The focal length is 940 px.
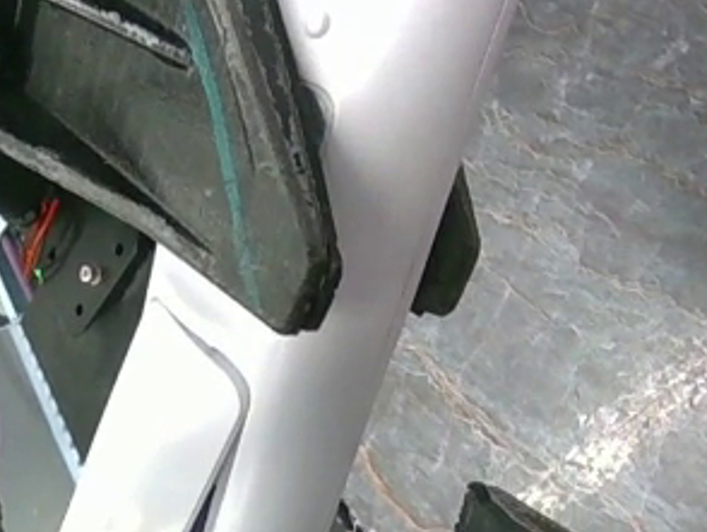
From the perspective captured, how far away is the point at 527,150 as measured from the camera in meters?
0.32

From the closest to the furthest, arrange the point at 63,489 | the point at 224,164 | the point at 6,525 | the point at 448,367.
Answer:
the point at 224,164 < the point at 448,367 < the point at 63,489 < the point at 6,525

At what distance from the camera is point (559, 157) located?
0.31 m

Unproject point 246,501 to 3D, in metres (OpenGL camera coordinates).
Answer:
(-0.016, -0.035, -0.137)

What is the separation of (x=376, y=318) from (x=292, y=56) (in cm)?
3.6

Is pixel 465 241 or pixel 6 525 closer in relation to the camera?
pixel 465 241

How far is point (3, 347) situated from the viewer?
50.5cm

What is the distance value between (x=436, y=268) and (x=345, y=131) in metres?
0.03

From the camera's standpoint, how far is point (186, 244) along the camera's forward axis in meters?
0.12

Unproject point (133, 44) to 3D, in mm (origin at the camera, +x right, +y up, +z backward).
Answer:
(-29, 29, -126)

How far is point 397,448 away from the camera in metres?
0.33

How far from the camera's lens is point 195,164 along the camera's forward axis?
0.399 ft

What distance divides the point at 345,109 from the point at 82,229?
1.185 feet

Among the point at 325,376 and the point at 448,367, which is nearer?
the point at 325,376

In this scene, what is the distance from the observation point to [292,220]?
0.365 feet

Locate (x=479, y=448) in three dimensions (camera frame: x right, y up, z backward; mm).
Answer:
(41, -60, -310)

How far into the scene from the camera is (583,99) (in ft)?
1.01

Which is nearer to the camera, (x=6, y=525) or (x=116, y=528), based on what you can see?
(x=116, y=528)

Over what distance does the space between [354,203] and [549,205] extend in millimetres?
199

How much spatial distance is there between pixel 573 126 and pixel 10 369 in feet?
1.09

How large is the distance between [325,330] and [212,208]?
2.3 cm

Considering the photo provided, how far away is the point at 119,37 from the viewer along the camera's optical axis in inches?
4.95

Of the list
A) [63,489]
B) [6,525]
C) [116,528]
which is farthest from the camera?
[6,525]
